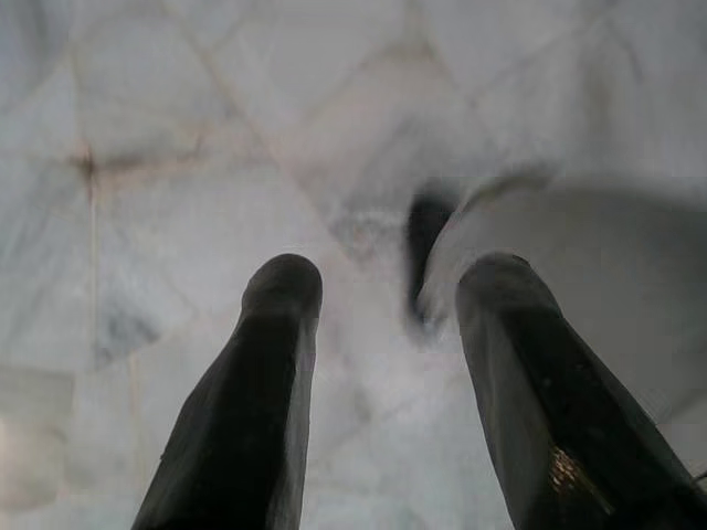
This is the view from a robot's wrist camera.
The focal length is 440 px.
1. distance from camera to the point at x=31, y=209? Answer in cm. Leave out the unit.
58.0
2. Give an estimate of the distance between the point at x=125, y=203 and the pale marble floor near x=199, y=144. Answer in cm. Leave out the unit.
12.8
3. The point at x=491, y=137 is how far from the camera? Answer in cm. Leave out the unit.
57.0
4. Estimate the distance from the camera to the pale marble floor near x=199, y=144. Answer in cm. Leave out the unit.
56.5
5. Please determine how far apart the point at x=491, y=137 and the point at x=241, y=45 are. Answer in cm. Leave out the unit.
33.8
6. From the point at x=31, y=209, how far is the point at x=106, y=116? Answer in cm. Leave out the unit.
16.3
